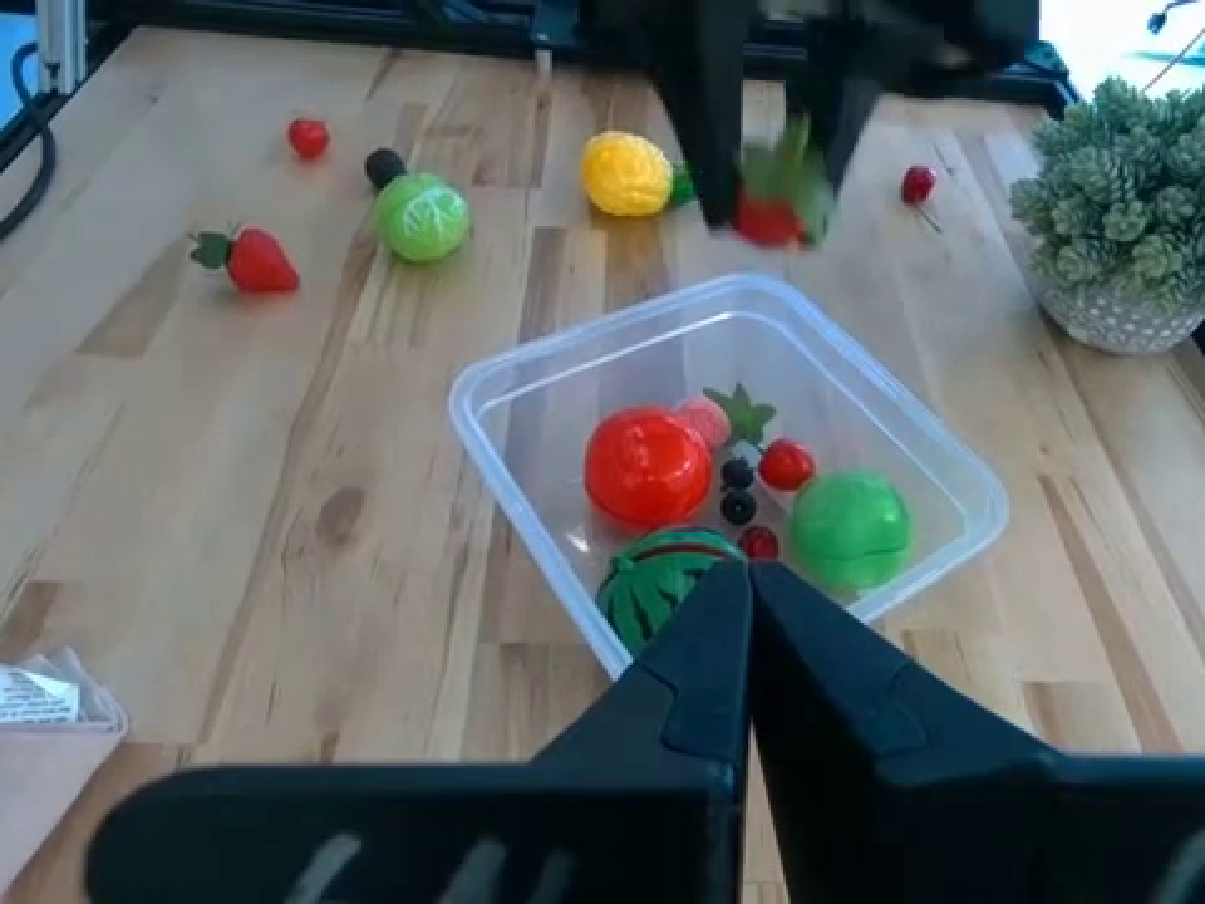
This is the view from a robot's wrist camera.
Prompt: The red ball near (922, 177) is the destination. Which way should the red tomato near (648, 460) be pushed: left or right?
A) right B) left
Response: A

Prompt: Which way, left or right, should the red tomato near (648, 460) be dragged across the image to reach the green ball near (420, 209)?
A) right B) left
Response: B

Prompt: Would the robot find the green ball near (420, 209) narrow enough for its fingers, which open to 1 inch?
A) No B) Yes
Response: A

Prompt: Is the red tomato near (648, 460) farther from the camera than the red ball near (922, 177)? Pick farther if so, closer if not.
A) closer B) farther
Response: A

